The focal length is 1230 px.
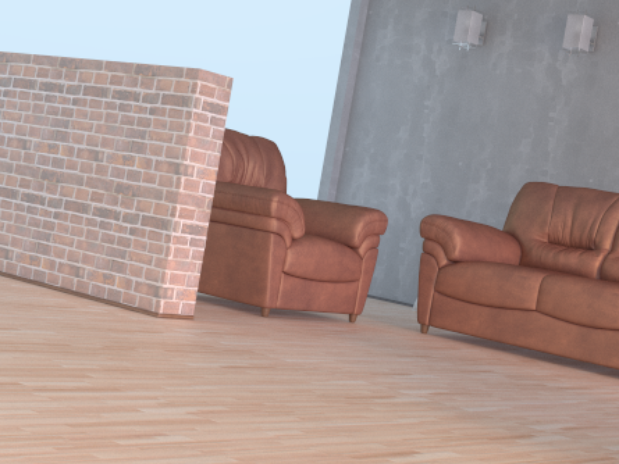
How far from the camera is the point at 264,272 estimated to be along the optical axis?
19.8 ft

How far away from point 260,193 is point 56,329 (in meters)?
1.92

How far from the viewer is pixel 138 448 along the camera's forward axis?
2580 millimetres

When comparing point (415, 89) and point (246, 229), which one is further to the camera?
point (415, 89)

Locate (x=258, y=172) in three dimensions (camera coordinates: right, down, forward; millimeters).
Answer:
(-278, -321, 6784)

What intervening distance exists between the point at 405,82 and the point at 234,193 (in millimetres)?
3310

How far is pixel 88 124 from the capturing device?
5.64 meters

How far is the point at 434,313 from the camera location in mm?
6615

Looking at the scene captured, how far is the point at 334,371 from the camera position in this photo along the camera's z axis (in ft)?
14.4

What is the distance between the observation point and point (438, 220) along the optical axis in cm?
666

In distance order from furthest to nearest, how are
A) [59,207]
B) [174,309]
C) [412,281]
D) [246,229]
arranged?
[412,281] → [246,229] → [59,207] → [174,309]

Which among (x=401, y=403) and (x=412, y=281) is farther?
(x=412, y=281)

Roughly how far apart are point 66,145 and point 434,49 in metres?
3.92

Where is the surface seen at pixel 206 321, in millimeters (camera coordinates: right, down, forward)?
(-445, 391, 5394)

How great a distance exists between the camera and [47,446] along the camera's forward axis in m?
2.46

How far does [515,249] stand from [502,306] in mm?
761

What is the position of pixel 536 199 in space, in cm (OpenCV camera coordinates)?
(132, -19, 714)

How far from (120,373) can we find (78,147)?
2311 mm

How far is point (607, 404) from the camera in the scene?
475 cm

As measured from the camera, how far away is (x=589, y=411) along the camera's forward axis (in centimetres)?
443

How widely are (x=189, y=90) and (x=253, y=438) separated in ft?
8.54

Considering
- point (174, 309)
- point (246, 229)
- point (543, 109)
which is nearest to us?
point (174, 309)

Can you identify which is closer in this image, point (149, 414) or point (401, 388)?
point (149, 414)
